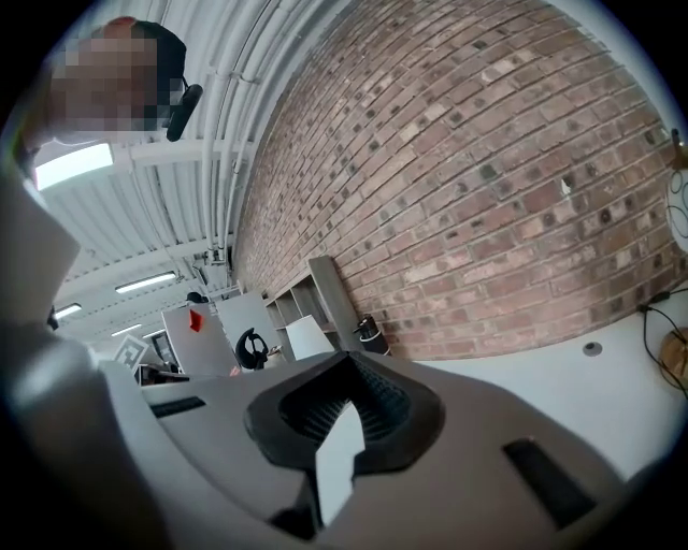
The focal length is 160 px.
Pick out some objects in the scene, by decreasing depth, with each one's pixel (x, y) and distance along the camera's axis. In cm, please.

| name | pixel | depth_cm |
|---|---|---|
| white panel | [240, 314] | 146.1 |
| grey wooden shelf | [320, 294] | 68.3 |
| black cylindrical container | [372, 339] | 58.7 |

